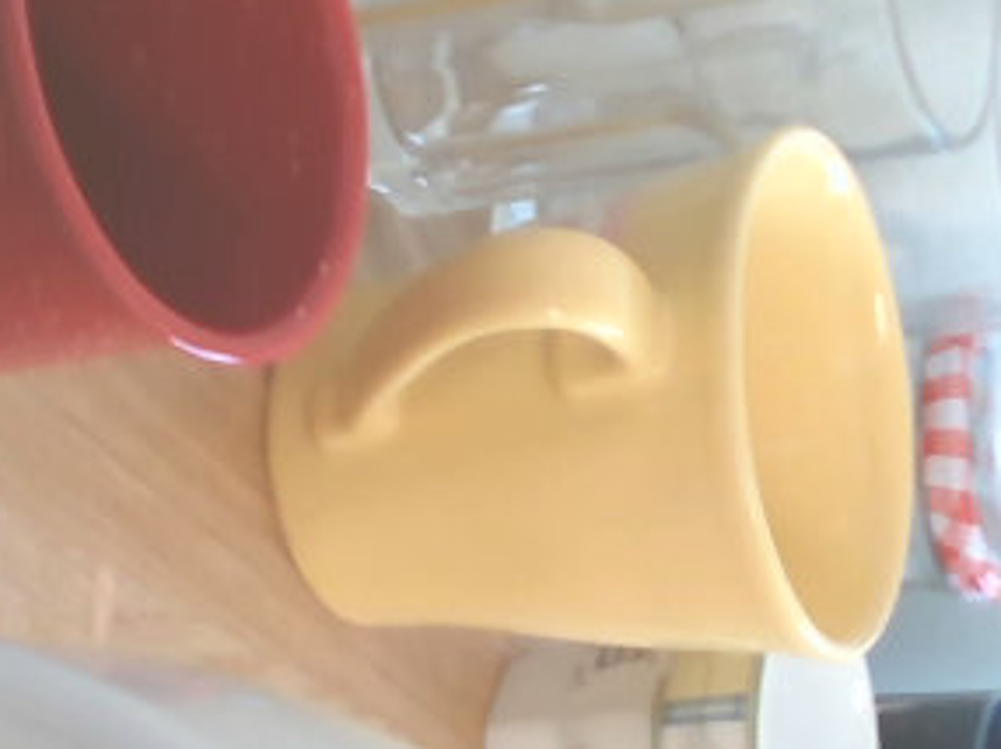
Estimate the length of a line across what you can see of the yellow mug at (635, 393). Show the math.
Real span ≈ 13.8 cm
Opposite edges: (274, 393), (908, 393)
Span in pixels = 908 − 274 = 634 px
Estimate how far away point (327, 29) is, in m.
0.338
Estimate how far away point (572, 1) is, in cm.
39.3
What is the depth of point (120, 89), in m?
0.362
